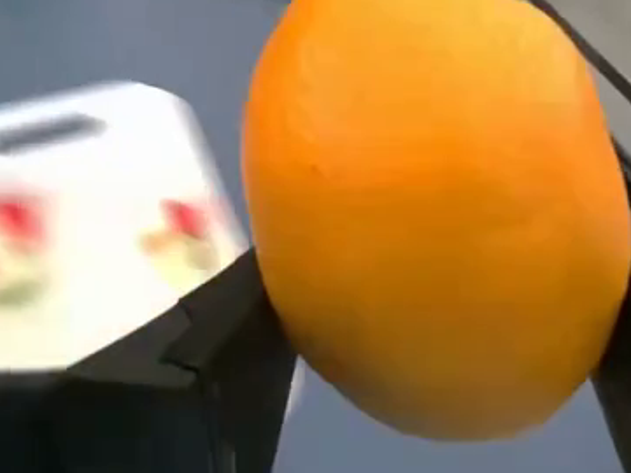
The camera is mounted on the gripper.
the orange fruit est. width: 2.3 in.
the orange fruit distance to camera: 2.6 in.
